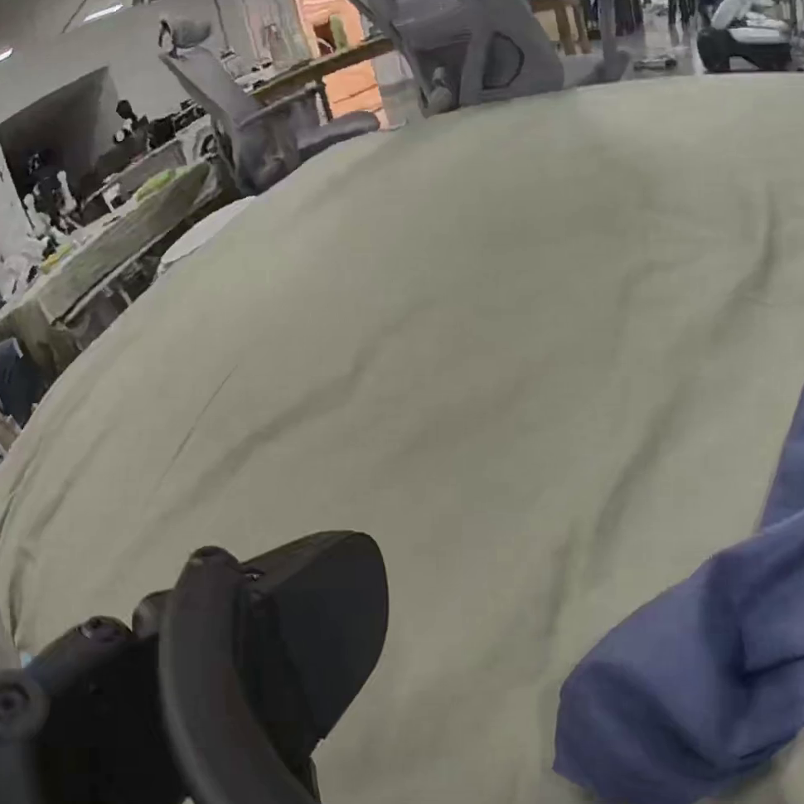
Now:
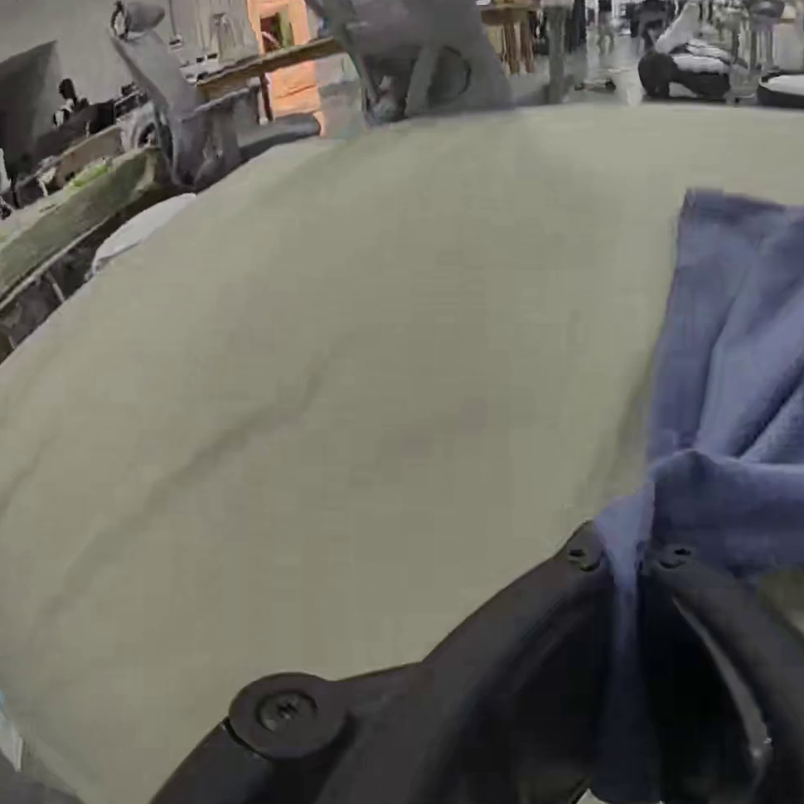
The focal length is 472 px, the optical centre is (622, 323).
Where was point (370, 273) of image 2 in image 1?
[423, 260]
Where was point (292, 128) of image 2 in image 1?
[351, 126]
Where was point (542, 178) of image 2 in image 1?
[600, 154]
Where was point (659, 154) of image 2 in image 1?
[721, 124]
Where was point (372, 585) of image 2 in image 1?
[409, 585]
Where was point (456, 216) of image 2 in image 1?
[512, 198]
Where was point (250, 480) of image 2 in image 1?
[295, 473]
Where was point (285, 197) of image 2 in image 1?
[343, 192]
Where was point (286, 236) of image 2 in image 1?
[342, 229]
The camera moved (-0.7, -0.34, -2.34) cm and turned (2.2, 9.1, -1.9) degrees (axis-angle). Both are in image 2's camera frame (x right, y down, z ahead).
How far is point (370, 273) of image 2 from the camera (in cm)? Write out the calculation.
In image 1: (423, 260)
Lens distortion: too large to triangulate
Depth by eye ≈ 37.2 cm
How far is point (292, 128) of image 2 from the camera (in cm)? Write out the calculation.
In image 1: (351, 126)
Lens distortion: too large to triangulate
Depth by eye ≈ 124.7 cm
